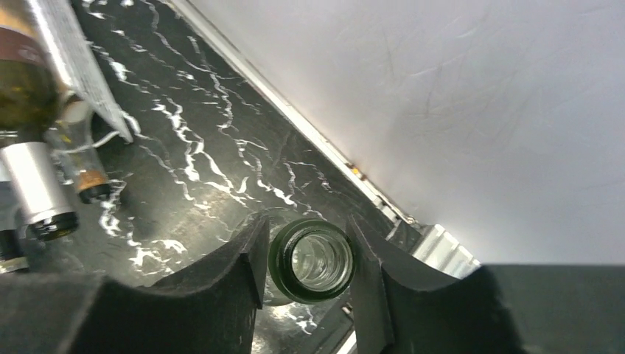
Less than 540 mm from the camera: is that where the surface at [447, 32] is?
yes

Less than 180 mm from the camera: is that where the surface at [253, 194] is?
no

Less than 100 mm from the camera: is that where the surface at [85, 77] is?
no

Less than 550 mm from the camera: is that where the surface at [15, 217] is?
yes

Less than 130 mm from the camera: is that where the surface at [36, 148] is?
no

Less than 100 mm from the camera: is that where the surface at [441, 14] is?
no

